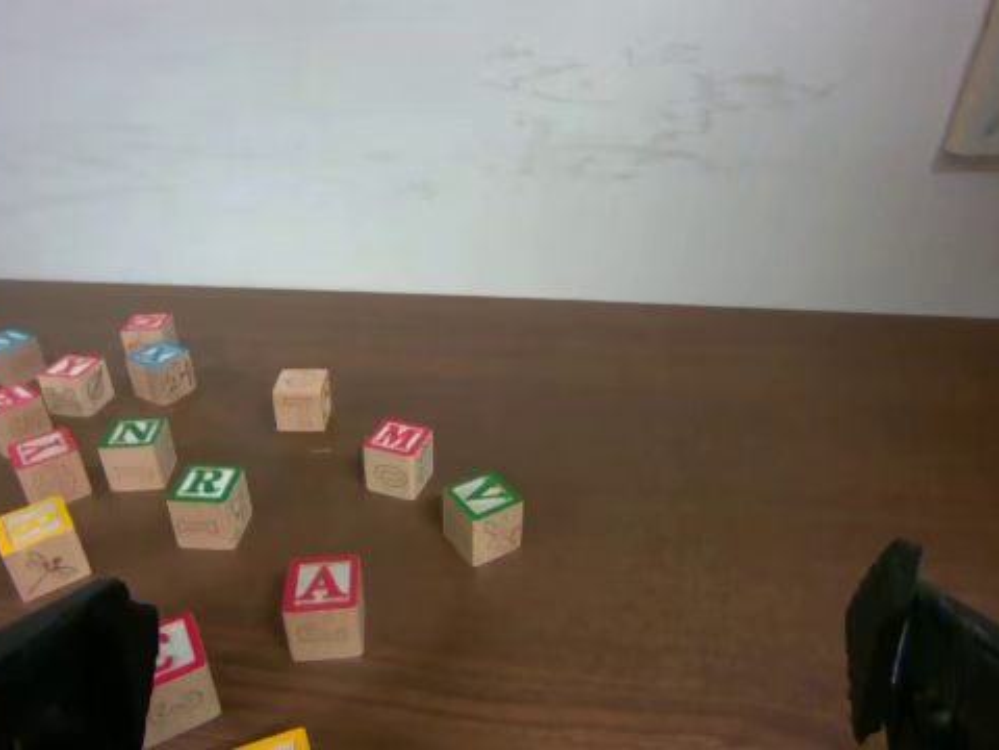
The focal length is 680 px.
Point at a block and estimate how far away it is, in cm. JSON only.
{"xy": [321, 594], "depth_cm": 27.8}
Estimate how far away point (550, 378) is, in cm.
49.9
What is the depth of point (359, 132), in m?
0.563
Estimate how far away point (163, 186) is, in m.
0.600
